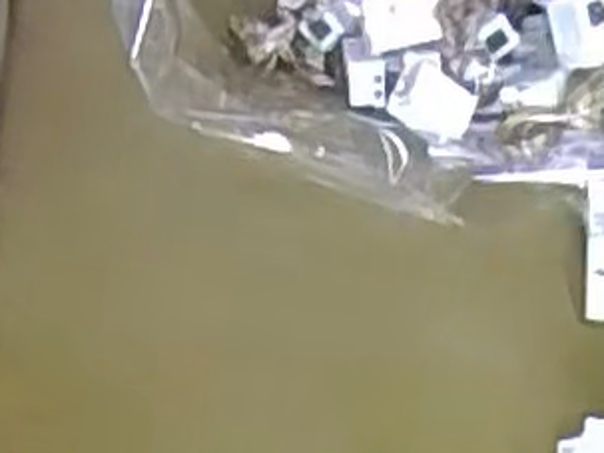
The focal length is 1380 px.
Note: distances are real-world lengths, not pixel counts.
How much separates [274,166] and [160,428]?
11.0 cm

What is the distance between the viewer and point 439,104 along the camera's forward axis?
0.476 meters

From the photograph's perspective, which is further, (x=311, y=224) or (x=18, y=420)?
(x=311, y=224)

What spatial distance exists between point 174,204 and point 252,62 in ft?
0.233

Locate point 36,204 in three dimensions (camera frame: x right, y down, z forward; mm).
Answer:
(-92, -7, 471)

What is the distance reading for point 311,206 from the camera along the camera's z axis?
17.94 inches

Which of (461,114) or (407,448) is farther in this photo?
(461,114)

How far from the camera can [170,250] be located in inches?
17.68

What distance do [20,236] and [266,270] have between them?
3.43 inches

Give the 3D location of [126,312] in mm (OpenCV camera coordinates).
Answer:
(-55, 27, 429)

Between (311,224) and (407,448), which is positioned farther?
(311,224)

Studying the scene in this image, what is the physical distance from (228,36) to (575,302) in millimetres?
165

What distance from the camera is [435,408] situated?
405 millimetres

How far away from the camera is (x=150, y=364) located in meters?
0.412

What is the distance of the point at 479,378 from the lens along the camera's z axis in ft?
1.364

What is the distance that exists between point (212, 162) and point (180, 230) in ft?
0.111

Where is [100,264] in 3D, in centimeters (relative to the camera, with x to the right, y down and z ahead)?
(-6.5, 1.2, 44.3)

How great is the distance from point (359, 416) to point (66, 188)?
13.9cm

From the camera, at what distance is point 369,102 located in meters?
0.496

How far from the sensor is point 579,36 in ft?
1.543

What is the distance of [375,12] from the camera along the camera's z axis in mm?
491
